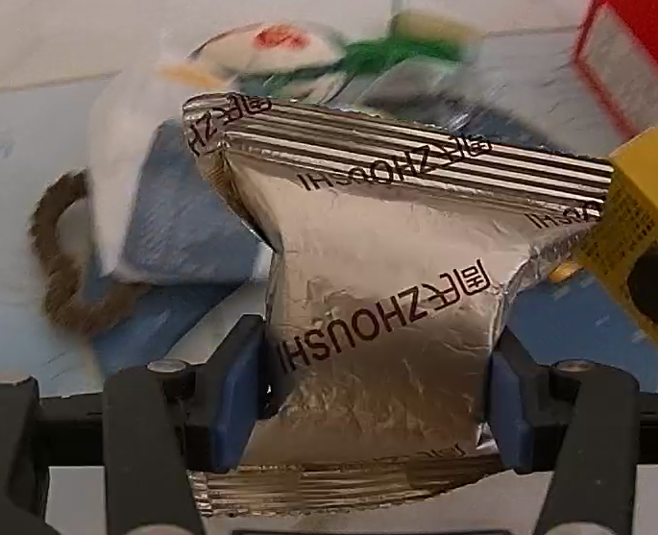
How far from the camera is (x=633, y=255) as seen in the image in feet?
0.542

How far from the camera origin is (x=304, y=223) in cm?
14.0

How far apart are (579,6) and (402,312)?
15.11 inches

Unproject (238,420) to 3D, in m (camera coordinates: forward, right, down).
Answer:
(0.116, -0.015, 0.025)

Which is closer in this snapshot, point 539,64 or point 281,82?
point 281,82

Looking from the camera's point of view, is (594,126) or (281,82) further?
(594,126)

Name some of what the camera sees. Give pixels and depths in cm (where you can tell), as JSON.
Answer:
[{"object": "crinkled silver foil packet", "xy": [388, 270], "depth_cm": 13.5}, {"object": "braided ring", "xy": [56, 249]}]

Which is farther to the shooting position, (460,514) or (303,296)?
(460,514)

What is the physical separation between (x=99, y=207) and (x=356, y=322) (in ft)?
0.481

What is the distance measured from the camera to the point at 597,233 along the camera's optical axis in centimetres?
17.3

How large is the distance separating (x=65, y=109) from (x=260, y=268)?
0.145 m

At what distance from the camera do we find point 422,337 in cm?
13.4

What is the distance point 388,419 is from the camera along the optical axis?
0.138 m

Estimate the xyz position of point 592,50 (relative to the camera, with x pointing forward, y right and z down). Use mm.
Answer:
(375, 149, -120)

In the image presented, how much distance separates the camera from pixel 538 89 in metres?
0.378

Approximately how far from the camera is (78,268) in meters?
0.271

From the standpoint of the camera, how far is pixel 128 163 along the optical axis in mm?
242

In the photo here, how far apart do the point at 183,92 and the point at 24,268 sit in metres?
0.106
